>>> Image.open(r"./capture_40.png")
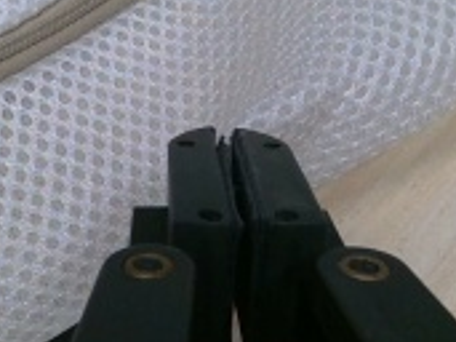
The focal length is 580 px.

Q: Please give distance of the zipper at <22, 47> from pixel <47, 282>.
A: About 4.9 cm.
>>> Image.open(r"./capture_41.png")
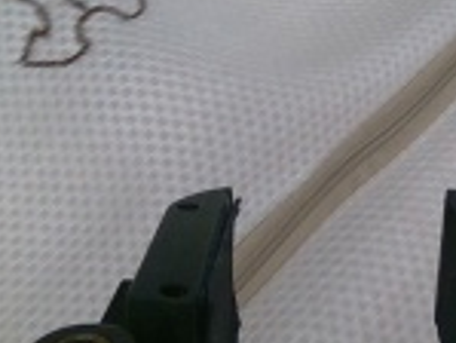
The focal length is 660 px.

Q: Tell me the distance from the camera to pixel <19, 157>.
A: Approximately 18.9 cm.
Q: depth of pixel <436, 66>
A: Its depth is about 22.3 cm.
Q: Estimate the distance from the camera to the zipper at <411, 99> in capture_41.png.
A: 21.6 cm from the camera.
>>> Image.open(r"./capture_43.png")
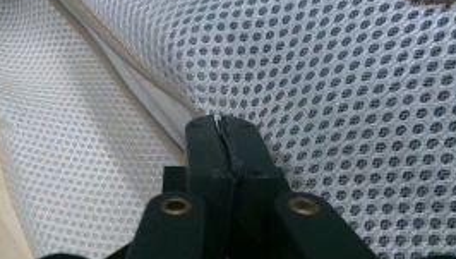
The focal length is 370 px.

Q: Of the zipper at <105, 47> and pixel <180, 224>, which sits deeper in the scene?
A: That's the zipper at <105, 47>.
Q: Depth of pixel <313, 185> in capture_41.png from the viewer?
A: Around 19.3 cm.
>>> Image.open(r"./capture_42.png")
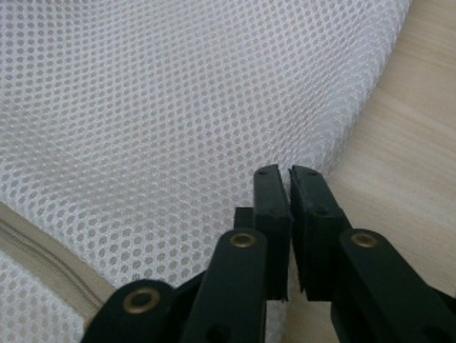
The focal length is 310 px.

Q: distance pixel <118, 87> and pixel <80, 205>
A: Roughly 6.5 cm in a straight line.
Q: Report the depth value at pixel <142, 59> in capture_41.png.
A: Estimated at 20.0 cm.
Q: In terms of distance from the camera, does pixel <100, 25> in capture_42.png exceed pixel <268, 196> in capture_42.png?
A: Yes.
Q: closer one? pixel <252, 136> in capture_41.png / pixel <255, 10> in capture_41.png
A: Should be pixel <252, 136> in capture_41.png.
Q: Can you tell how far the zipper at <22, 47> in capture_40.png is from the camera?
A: I'd estimate 11.5 cm.
